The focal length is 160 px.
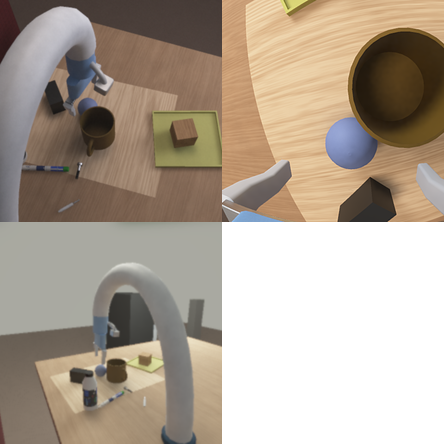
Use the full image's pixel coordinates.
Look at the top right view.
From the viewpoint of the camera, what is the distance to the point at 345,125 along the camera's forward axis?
15.2cm

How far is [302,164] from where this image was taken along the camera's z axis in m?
0.217

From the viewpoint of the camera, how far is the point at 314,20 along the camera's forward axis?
182mm

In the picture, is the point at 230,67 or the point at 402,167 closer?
the point at 402,167

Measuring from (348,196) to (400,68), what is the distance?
0.194m

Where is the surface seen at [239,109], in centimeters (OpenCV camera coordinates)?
(-14.8, -0.2, 22.3)

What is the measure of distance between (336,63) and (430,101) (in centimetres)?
11.7

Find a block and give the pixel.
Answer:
(368, 204)

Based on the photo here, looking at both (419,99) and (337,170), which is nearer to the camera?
(419,99)

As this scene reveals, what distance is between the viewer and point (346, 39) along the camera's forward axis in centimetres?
17.9

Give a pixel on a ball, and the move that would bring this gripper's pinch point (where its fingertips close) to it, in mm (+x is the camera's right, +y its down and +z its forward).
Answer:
(350,144), offset (2, -18, 26)

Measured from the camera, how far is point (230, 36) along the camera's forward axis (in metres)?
0.208

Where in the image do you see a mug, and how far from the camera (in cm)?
(405,87), 17.2 cm

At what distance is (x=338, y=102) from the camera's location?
0.193 m

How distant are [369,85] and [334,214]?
21.0 cm

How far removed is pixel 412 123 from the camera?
5.88 inches

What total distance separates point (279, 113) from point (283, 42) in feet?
0.315

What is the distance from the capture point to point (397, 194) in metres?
0.201

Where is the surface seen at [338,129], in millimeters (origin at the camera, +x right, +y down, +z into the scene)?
(5, 18, 152)

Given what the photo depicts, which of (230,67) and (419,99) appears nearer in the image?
(419,99)
